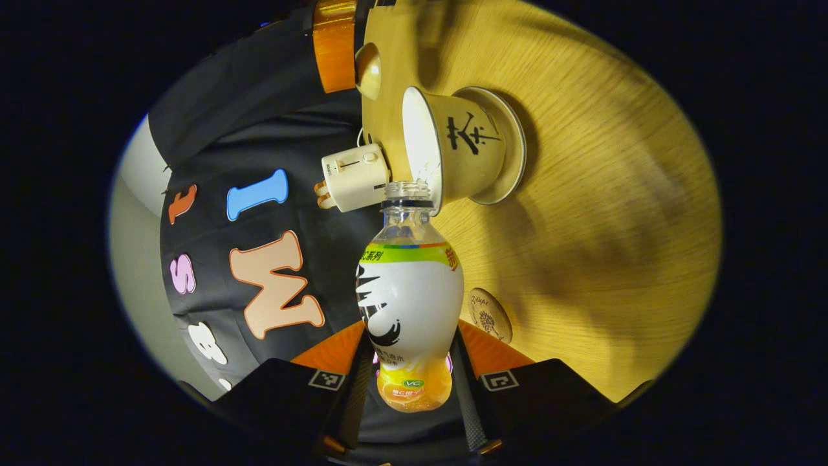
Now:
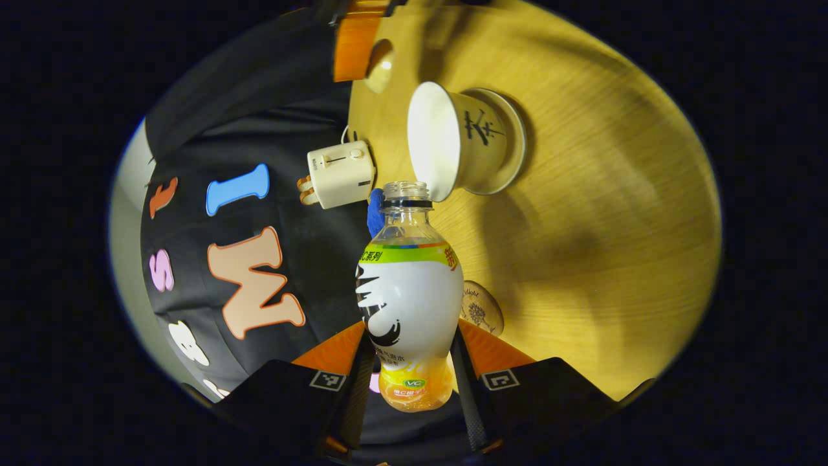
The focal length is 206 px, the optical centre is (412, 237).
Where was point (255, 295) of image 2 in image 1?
[276, 297]
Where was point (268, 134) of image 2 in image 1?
[284, 140]
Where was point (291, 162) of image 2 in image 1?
[309, 167]
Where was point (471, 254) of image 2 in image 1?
[481, 262]
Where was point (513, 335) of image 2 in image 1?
[522, 345]
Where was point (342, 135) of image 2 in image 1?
[357, 138]
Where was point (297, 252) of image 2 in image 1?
[317, 255]
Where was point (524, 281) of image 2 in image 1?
[532, 292]
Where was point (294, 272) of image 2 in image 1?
[314, 274]
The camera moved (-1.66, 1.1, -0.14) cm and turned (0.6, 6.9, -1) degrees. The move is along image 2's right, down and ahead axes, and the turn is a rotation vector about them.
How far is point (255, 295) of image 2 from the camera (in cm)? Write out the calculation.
Match in image 1: (276, 297)
Lens distortion: too large to triangulate
Depth ≈ 45.2 cm
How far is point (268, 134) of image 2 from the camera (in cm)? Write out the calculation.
Match in image 1: (284, 140)
Lens distortion: too large to triangulate
Depth ≈ 56.7 cm
